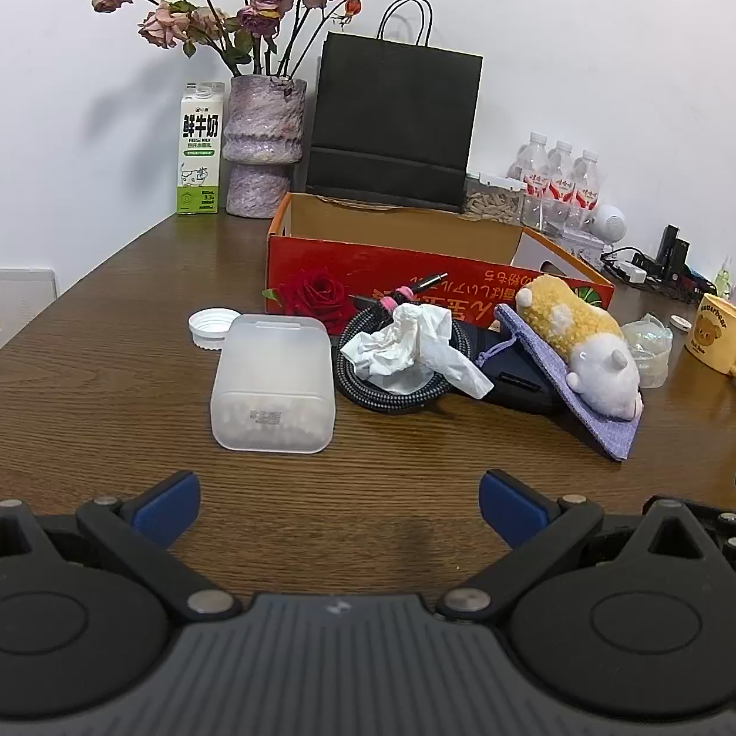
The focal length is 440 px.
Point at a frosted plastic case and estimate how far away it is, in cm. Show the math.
Pixel: (274, 384)
Edge pixels: (214, 380), (333, 386)
Size in pixels = sqrt((333 - 214)^2 + (386 - 380)^2) = 119 px
Physical size ≈ 6.4 cm
Depth = focal length * physical size / size in pixels = 440 * 6.4 / 119 = 23.7 cm
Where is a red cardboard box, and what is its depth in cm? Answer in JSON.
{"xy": [424, 238], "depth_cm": 57.0}
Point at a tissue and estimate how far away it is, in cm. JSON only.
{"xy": [397, 358], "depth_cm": 27.2}
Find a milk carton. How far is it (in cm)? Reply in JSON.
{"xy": [202, 106], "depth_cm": 60.8}
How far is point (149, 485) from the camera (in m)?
0.200
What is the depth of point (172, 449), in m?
0.225
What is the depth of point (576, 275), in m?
0.435
